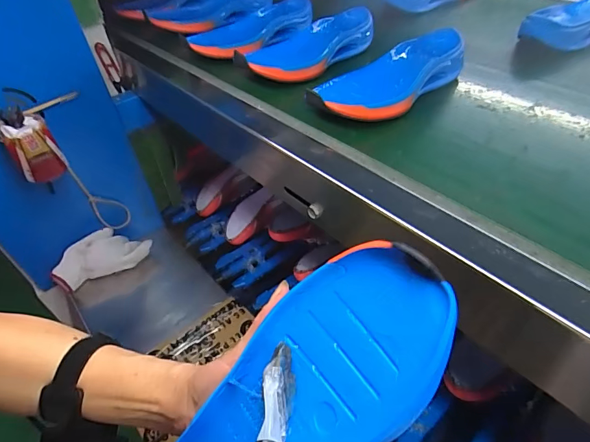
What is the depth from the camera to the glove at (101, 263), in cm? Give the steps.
Opposite edges: (53, 280), (152, 240)
Physical span across the view ≈ 21.6 cm
Apparent span = √((152 - 53)² + (280 - 240)²) = 107 px
Focal length ≈ 390 px
Distance from the camera = focal length · physical span / apparent span = 390 · 21.6 / 107 = 78.7 cm
